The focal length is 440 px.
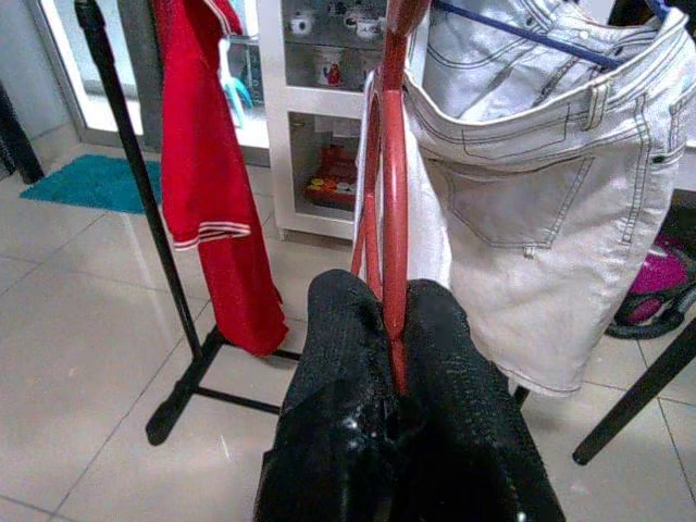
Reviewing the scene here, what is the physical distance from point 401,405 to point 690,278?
4.241 ft

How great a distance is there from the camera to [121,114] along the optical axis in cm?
62.5

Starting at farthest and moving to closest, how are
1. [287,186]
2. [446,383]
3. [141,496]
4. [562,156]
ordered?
1. [287,186]
2. [141,496]
3. [562,156]
4. [446,383]

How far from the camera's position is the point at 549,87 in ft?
1.489

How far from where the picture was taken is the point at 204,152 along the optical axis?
42.9 cm

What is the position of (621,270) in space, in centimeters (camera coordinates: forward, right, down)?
(41.9, 26.5, 1.5)

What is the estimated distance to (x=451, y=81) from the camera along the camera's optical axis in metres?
0.500

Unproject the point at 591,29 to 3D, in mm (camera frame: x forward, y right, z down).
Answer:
(428, 240, -221)

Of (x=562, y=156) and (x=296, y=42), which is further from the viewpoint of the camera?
(x=296, y=42)

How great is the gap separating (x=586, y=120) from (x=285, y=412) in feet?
1.140

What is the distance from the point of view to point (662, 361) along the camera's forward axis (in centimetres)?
59.6

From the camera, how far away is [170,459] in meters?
0.807

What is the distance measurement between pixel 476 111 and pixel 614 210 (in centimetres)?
18.7

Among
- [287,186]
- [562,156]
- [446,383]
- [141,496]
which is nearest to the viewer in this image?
[446,383]

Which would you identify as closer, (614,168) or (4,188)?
(614,168)

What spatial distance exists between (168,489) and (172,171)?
63.3 cm

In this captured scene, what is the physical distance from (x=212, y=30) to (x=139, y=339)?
0.782 m

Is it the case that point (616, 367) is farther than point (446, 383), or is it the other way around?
point (616, 367)

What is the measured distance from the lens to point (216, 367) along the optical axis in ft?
3.089

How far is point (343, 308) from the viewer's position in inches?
3.09

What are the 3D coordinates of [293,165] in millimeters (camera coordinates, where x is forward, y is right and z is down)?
(1125, -140, -229)

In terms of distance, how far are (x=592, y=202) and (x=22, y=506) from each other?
0.984 m

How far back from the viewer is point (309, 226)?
124.0 cm
